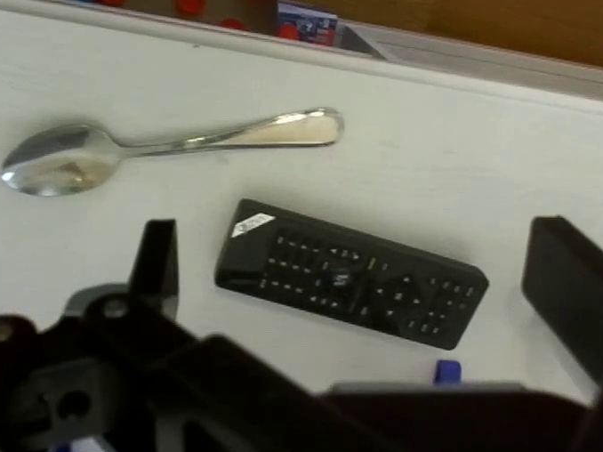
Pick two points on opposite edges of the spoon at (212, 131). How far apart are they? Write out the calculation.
Physical size ~ 19.1 cm
Edge pixels: (1, 172), (332, 108)
Apparent size = sqrt((332 - 1)**2 + (172 - 108)**2) = 337 px
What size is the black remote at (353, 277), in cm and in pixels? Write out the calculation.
Physical size ~ 15.8 cm
Edge pixels: (225, 240), (473, 313)
Apparent size = sqrt((473 - 225)**2 + (313 - 240)**2) = 259 px
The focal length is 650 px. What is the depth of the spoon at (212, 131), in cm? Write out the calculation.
Distance from the camera = focal length * physical size / apparent size = 650 * 19.1 / 337 = 36.8 cm
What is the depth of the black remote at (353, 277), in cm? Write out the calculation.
Distance from the camera = focal length * physical size / apparent size = 650 * 15.8 / 259 = 39.7 cm
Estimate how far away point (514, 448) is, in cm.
8.5
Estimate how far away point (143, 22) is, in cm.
36.1
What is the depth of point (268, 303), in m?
0.425
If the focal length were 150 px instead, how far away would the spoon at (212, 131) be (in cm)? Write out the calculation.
Distance from the camera = focal length * physical size / apparent size = 150 * 19.1 / 337 = 8.5 cm
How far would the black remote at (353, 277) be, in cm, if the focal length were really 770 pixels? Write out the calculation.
Distance from the camera = focal length * physical size / apparent size = 770 * 15.8 / 259 = 47.0 cm
